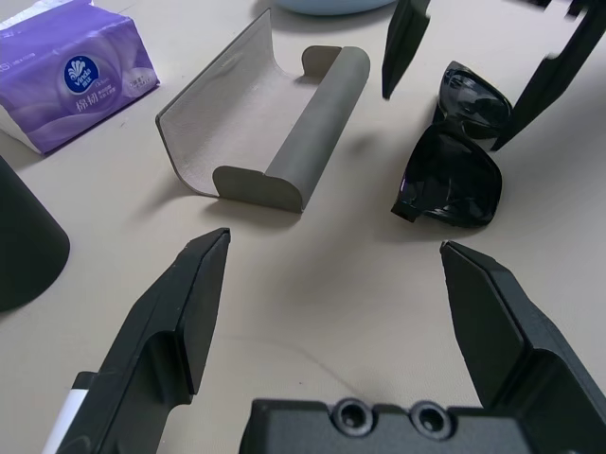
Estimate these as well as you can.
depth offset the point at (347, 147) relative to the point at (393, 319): 0.08 meters
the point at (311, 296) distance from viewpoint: 0.18 meters
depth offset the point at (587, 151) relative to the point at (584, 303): 0.06 meters
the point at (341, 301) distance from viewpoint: 0.18 meters
